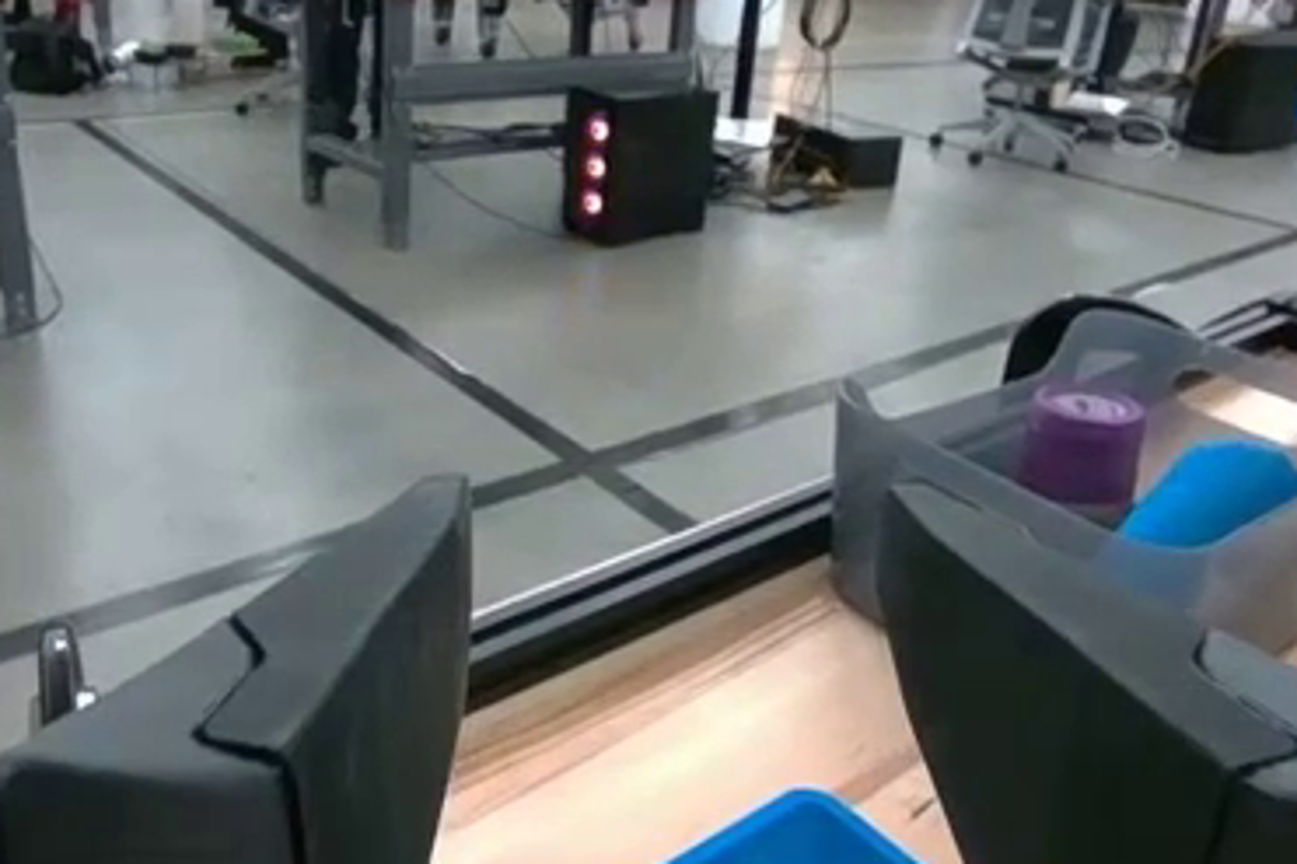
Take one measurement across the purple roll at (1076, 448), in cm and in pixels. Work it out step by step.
Physical span ≈ 4.4 cm
Opposite edges: (1025, 439), (1138, 461)
Span in pixels = √((1138 − 1025)² + (461 − 439)²) = 115 px
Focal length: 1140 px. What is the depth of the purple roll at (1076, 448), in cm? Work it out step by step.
Distance = focal length × physical span / span in pixels = 1140 × 4.4 / 115 = 43.6 cm
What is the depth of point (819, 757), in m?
0.346
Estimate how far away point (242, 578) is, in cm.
190.4
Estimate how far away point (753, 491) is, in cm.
229.5
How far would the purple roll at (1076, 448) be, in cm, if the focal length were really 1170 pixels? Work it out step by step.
Distance = focal length × physical span / span in pixels = 1170 × 4.4 / 115 = 44.8 cm
